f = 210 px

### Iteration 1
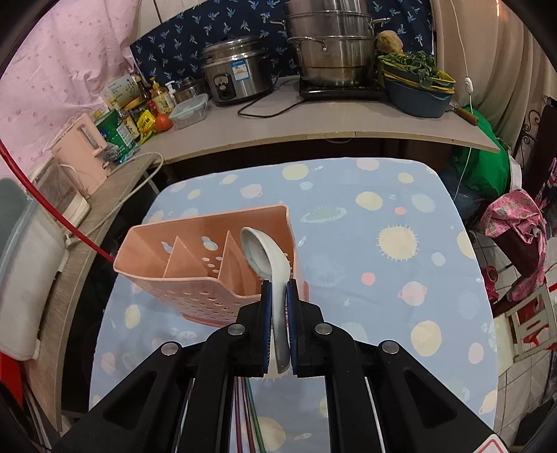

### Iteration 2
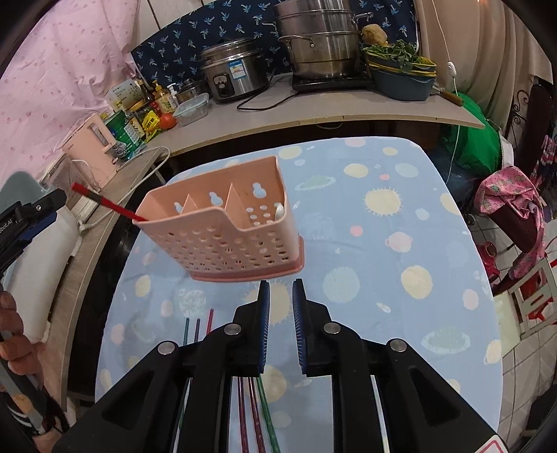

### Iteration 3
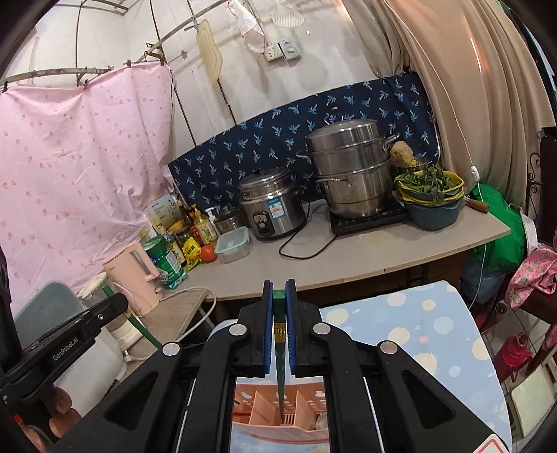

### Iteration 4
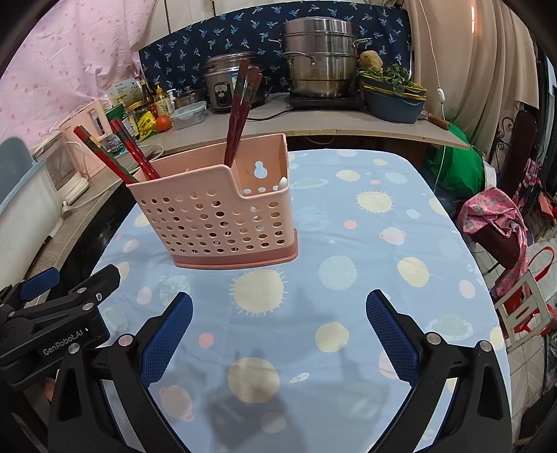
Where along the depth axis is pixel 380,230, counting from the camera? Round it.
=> Around 12 in.
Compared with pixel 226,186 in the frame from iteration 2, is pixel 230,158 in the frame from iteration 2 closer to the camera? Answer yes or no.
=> No.
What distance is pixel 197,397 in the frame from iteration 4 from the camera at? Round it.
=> Around 7 in.
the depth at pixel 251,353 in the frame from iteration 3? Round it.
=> Around 3 in.
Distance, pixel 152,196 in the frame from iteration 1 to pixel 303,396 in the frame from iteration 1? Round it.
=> Around 28 in.
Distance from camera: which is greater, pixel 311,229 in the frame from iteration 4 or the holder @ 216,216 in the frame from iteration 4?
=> Pixel 311,229 in the frame from iteration 4.
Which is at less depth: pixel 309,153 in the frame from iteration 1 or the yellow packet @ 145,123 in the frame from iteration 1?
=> Pixel 309,153 in the frame from iteration 1.
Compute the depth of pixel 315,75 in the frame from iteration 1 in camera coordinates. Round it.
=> Around 21 in.
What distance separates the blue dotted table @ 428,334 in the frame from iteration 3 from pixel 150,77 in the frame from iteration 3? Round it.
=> Around 62 in.
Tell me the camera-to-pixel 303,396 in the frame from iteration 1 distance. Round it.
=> Around 8 in.
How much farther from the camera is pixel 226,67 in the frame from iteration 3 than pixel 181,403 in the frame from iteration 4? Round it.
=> 29 in.
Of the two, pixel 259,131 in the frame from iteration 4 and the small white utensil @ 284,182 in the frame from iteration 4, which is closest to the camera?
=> The small white utensil @ 284,182 in the frame from iteration 4.
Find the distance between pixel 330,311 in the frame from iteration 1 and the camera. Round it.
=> Around 10 in.
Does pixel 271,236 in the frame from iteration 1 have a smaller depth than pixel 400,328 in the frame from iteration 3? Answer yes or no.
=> Yes.
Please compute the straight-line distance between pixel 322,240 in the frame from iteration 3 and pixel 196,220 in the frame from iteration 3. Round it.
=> Around 26 in.
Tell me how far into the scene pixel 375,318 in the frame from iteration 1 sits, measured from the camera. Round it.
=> Around 9 in.
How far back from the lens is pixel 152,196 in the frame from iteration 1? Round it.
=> Around 25 in.
